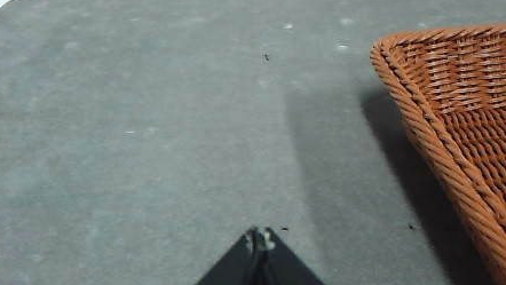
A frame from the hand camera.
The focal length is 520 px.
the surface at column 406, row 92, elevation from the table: 62 millimeters
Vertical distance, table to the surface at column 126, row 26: 0 millimeters
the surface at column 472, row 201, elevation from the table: 61 millimeters
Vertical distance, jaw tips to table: 117 millimeters
